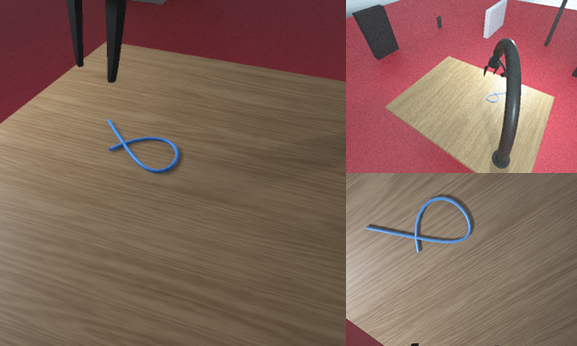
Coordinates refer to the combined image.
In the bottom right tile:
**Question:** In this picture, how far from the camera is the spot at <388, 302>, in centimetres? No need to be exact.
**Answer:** roughly 28 centimetres

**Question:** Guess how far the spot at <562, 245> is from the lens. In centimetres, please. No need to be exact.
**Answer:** roughly 28 centimetres

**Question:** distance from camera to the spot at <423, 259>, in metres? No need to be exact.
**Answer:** roughly 0.26 metres

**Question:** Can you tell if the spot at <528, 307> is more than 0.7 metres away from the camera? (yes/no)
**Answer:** no

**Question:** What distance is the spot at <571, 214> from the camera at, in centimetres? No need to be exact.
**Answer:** roughly 26 centimetres

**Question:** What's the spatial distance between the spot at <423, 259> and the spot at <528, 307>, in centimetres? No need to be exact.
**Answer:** roughly 24 centimetres

